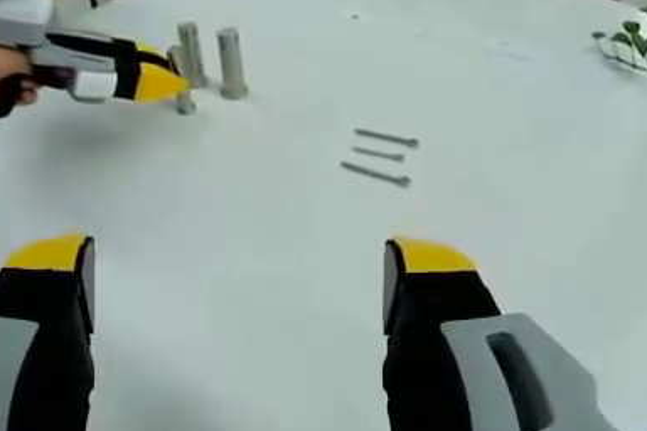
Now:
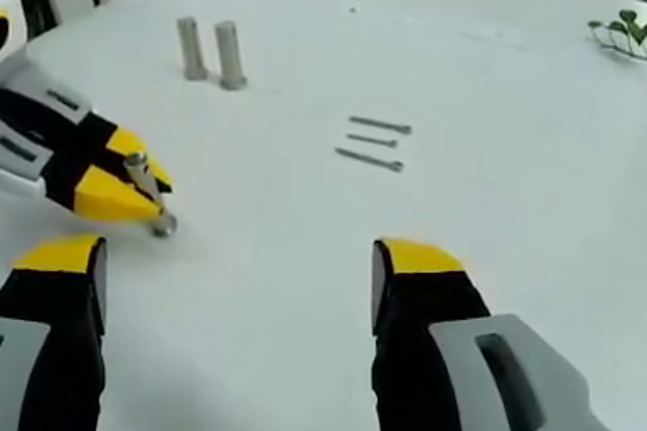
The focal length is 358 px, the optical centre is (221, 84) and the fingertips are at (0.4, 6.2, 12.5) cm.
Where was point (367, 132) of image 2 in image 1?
[373, 145]
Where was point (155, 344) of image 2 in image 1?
[155, 350]
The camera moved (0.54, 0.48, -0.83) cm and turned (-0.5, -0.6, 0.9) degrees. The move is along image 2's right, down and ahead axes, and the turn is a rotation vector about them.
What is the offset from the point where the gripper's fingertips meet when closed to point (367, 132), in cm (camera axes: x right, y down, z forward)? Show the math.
In image 1: (373, 145)
Lens distortion: too large to triangulate
Estimated depth: about 26.7 cm
Right of the camera: about 11.6 cm
Down from the camera: about 3.8 cm
Offset = (right, down, depth) - fingertips = (11.6, 3.8, 26.7) - (0.4, 6.2, 12.5) = (11.2, -2.4, 14.2) cm
Between the fingers? no
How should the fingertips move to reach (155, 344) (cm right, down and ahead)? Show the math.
In image 1: (155, 350)
Lens distortion: too large to triangulate
Estimated depth: about 14.8 cm
Right of the camera: about -3.4 cm
Down from the camera: about 13.5 cm
Offset = (right, down, depth) - fingertips = (-3.4, 13.5, 14.8) - (0.4, 6.2, 12.5) = (-3.8, 7.3, 2.3) cm
Between the fingers? no
